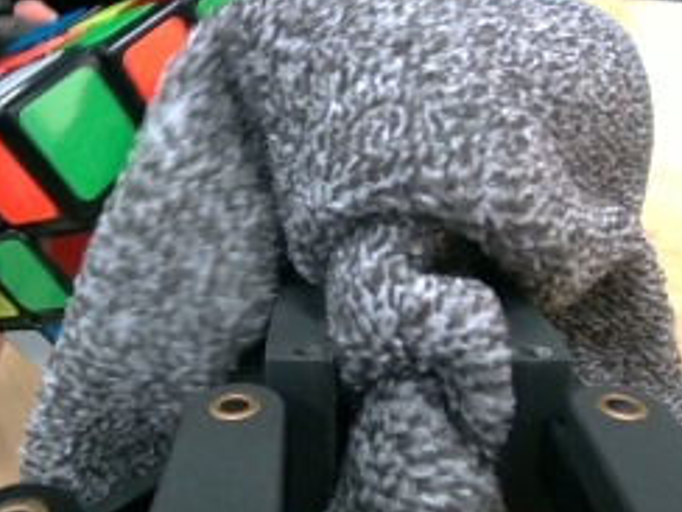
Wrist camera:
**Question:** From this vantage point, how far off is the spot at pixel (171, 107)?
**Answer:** 89 mm

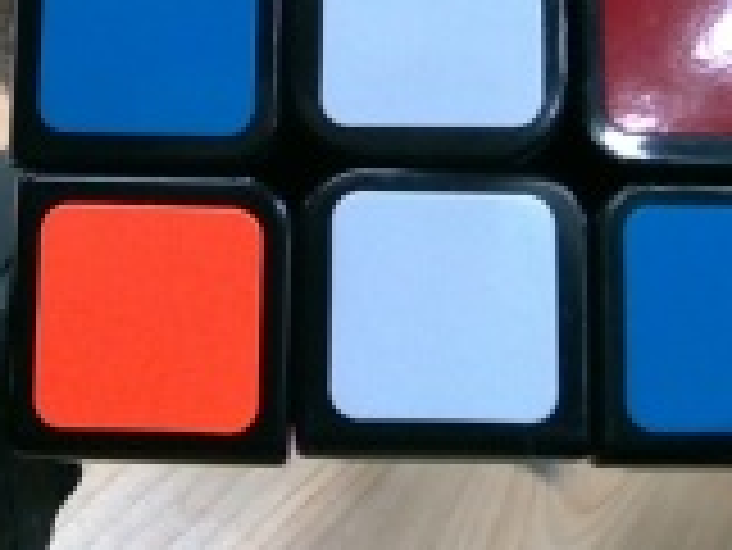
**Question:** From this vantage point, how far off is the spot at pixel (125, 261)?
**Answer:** 74 mm

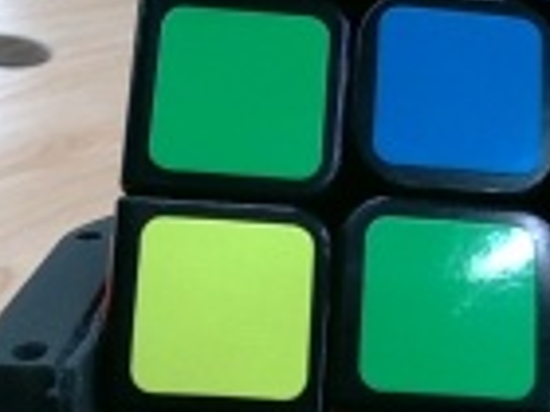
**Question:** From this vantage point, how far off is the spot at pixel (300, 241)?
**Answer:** 81 mm

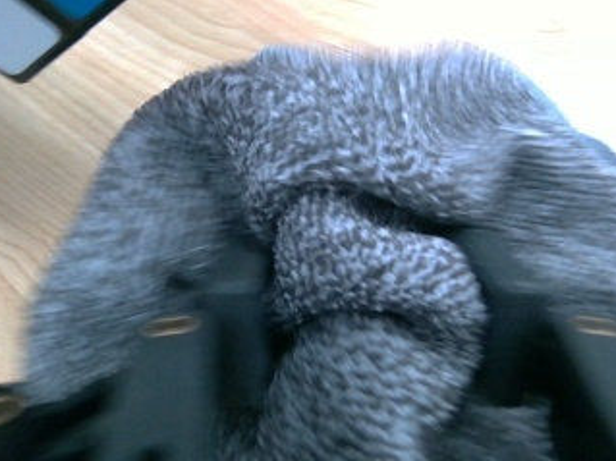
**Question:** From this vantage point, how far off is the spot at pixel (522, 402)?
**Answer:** 73 mm

